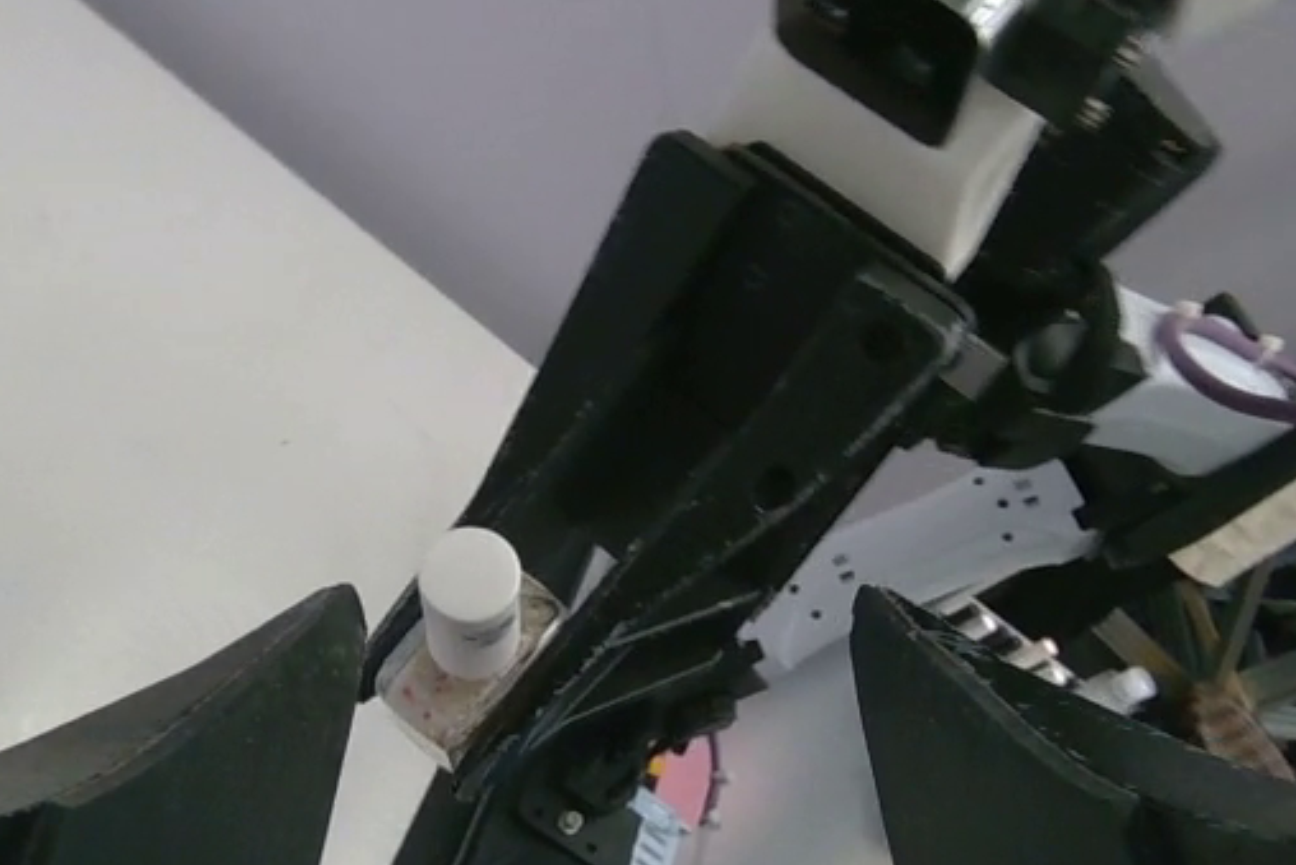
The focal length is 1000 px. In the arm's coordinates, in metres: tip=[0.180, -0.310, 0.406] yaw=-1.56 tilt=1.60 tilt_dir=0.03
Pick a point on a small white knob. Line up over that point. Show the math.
Small white knob: pixel (470, 572)
Going straight down, the gripper lands at: (459, 721)
Offset right in the image ≈ -0.016 m
Offset up in the image ≈ 0.007 m
Image right, in the arm's axes = (cos(yaw), sin(yaw)) = (cos(-1.56), sin(-1.56)) = (0.011, -1.000)
Image up, in the arm's axes = (-sin(yaw), cos(yaw)) = (1.000, 0.011)
Move = offset right * image right + offset up * image up = -0.016 * (0.011, -1.000) + 0.007 * (1.000, 0.011) = (0.007, 0.016) m
Goal = tip + move = (0.180, -0.310) + (0.007, 0.016) = (0.187, -0.294) m
Length of the move = sqrt(0.007^2 + 0.016^2) = 0.017 m
Lined up already (within 0.02 m)? 0.017 < 0.02, so yes
